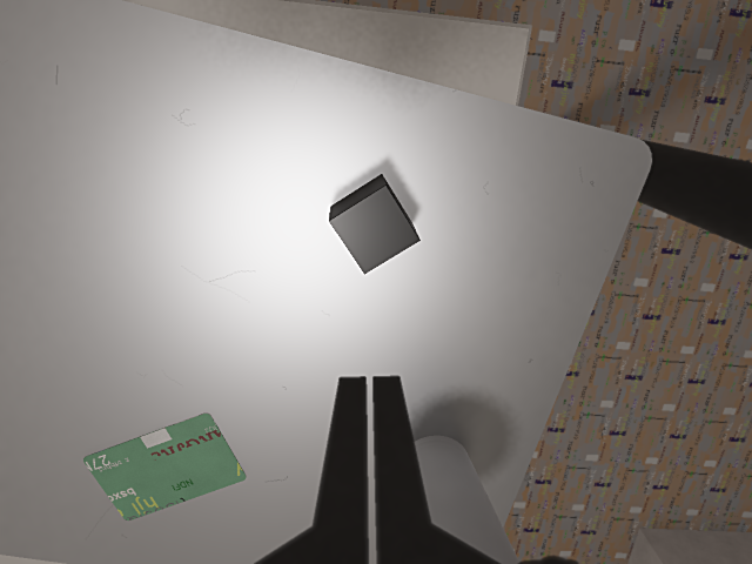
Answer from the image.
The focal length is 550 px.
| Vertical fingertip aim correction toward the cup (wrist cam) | Down. |
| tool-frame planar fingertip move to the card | Left: 12.6cm and down: 17.6cm. |
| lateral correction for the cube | Right: 0.3cm. |
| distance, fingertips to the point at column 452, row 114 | 20.7cm. |
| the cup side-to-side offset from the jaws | Right: 4.8cm. |
